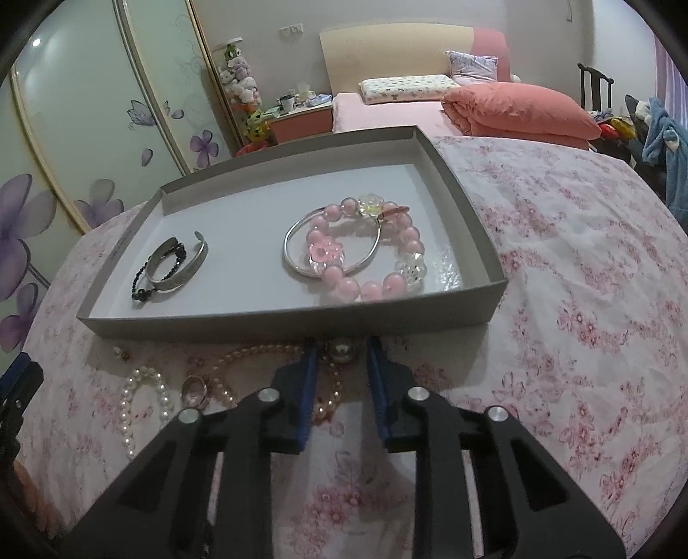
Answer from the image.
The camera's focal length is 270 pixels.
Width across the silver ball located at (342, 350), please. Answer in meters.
0.015 m
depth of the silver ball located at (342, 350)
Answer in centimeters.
12.4 cm
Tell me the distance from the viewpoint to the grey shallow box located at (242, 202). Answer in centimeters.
24.6 cm
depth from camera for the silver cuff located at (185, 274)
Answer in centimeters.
18.3 cm
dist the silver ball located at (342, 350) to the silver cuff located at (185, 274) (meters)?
0.144 m
